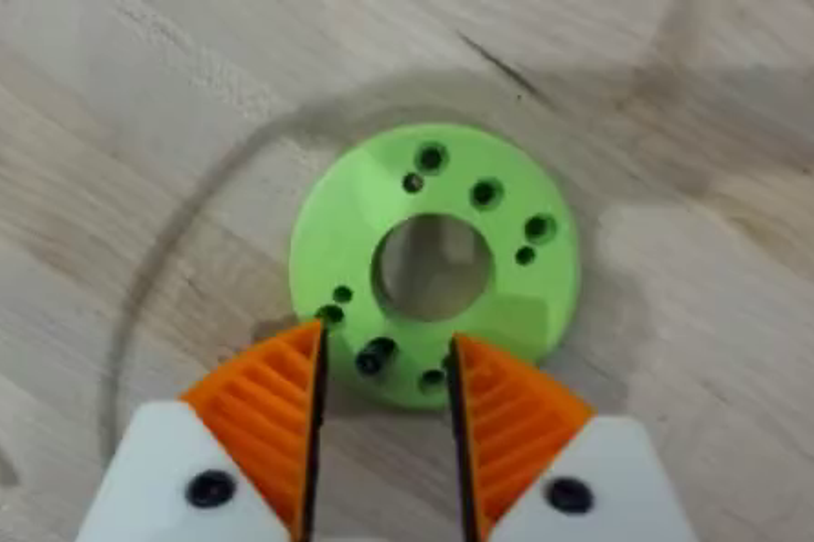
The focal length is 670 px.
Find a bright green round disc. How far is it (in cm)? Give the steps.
Position in the image: (447, 171)
Edge pixels: (320, 316), (561, 195)
Span in the image = sqrt((561 - 320)^2 + (316 - 195)^2) = 270 px
Real span: about 7.9 cm
Depth = focal length * real span / span in the image = 670 * 7.9 / 270 = 19.6 cm
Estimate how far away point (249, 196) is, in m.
0.218
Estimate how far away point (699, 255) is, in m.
0.214
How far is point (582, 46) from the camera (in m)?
0.202
